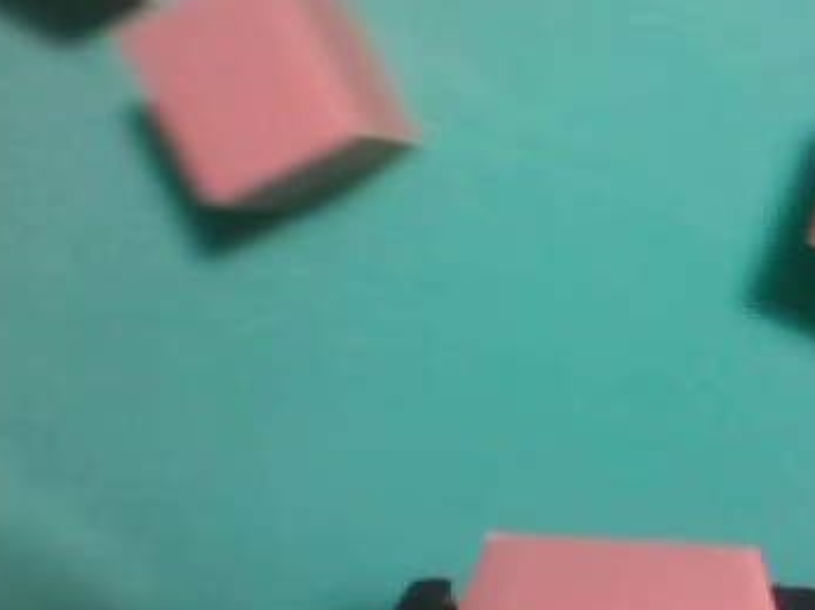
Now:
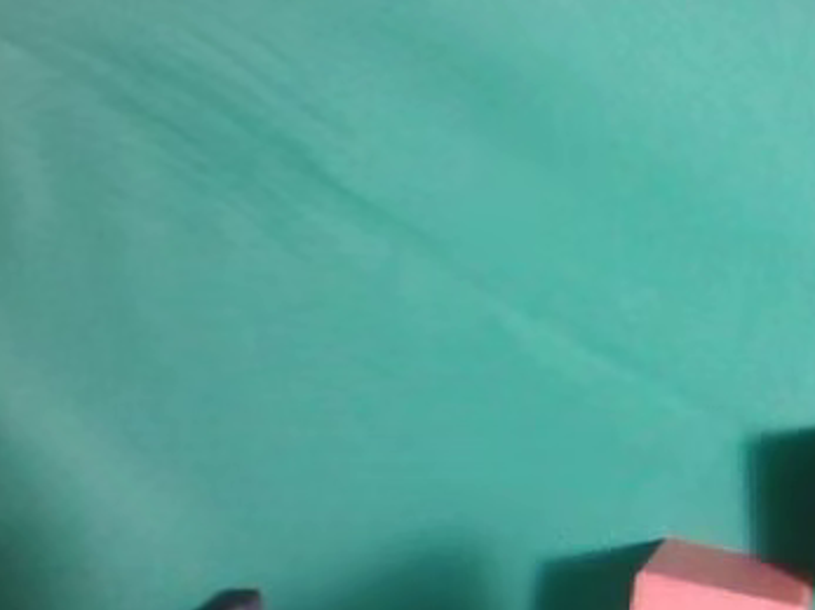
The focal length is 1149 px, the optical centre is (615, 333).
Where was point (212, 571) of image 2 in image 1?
out of view
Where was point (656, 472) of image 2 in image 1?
out of view
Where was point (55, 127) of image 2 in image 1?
out of view
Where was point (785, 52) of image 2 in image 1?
out of view
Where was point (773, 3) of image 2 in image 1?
out of view
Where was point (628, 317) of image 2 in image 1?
out of view
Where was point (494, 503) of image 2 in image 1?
out of view
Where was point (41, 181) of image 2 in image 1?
out of view
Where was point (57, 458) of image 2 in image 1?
out of view
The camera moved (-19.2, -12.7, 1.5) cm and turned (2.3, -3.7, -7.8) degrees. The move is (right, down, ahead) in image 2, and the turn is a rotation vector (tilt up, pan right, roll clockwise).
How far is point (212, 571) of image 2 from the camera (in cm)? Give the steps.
Same point in image 1: out of view, so can't triangulate
Estimated depth ≈ 25.5 cm
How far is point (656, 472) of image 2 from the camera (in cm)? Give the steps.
Same point in image 1: out of view, so can't triangulate
Estimated depth ≈ 23.0 cm
